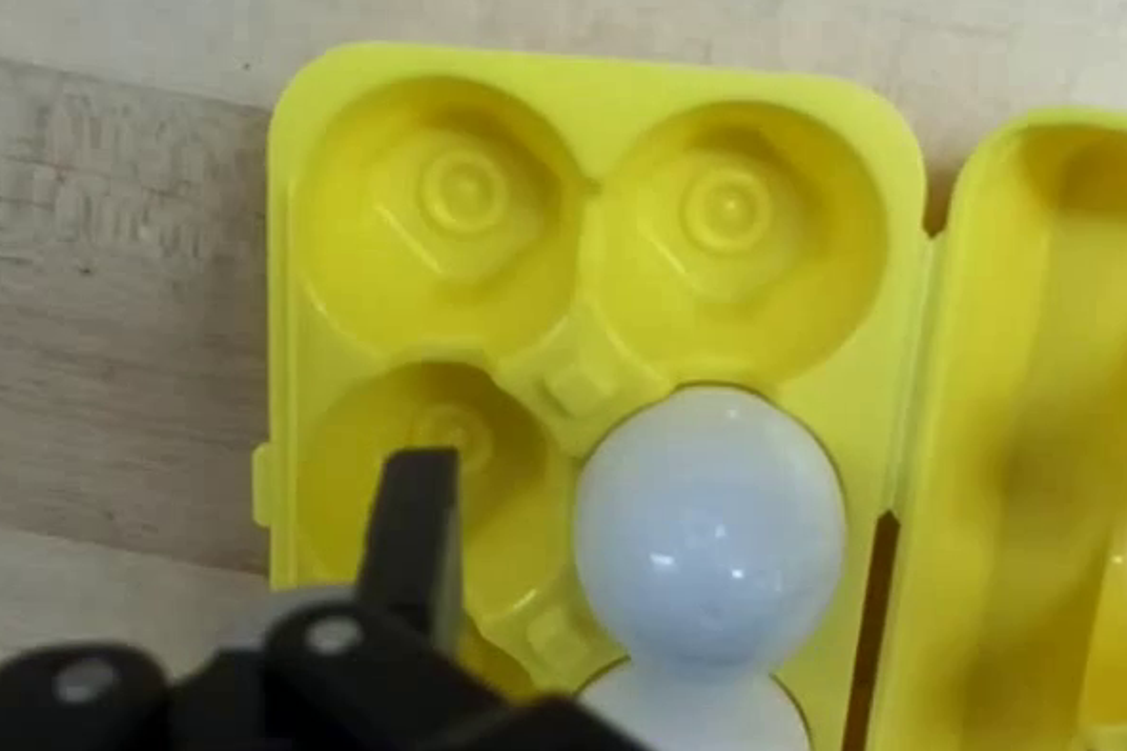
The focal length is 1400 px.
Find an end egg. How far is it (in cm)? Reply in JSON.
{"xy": [710, 530], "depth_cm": 21.2}
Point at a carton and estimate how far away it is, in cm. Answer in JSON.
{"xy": [590, 92], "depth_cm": 21.2}
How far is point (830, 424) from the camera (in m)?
0.23
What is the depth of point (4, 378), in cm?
26.7
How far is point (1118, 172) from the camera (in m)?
0.22
